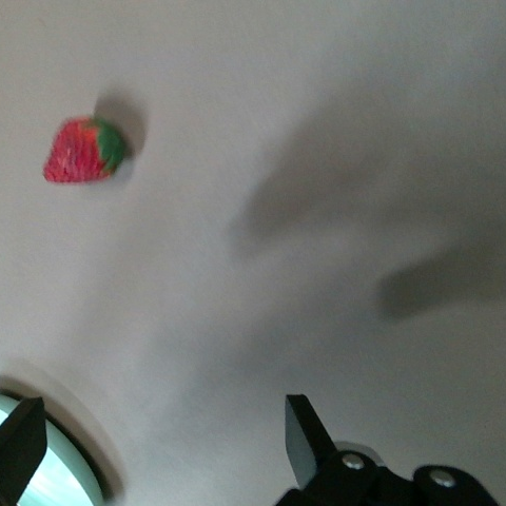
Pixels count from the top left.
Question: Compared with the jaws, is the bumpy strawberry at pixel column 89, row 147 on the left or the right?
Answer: left

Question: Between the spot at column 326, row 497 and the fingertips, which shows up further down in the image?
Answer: the spot at column 326, row 497

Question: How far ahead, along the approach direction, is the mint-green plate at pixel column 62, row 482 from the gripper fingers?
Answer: 9.0 inches

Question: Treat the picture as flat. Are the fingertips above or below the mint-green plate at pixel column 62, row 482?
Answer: above

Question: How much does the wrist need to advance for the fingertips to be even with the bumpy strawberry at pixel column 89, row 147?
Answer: 1.6 inches

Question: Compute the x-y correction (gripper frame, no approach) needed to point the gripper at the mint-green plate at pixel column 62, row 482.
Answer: left 4.7 inches / down 7.9 inches

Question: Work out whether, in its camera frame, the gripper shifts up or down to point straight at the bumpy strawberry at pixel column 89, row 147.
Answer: up

